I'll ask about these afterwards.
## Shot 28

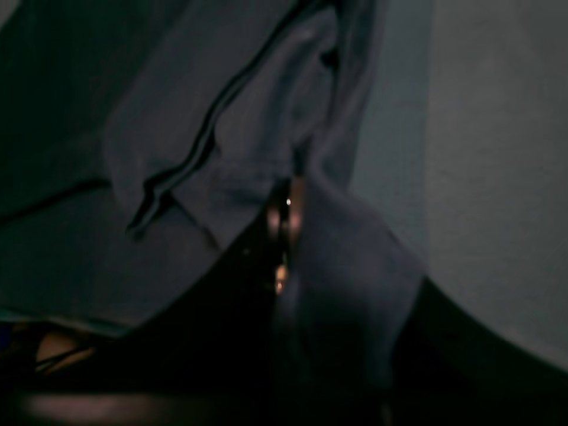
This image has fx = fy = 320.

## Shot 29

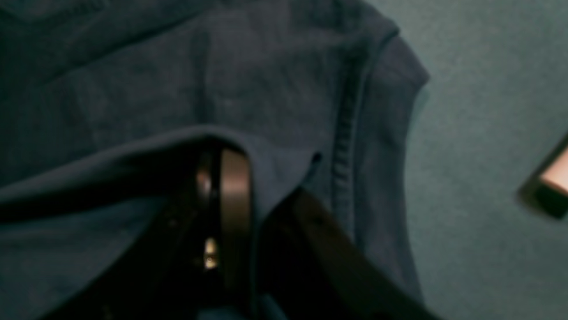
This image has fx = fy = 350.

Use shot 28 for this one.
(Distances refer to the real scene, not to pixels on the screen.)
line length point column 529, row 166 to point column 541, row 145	0.008 m
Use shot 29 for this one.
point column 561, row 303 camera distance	0.110 m
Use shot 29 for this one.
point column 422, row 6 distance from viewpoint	0.155 m
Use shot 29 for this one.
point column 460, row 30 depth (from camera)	0.147 m
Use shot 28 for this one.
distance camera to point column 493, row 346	0.051 m
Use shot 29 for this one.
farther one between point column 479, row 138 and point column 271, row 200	point column 479, row 138
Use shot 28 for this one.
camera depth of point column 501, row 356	0.048 m
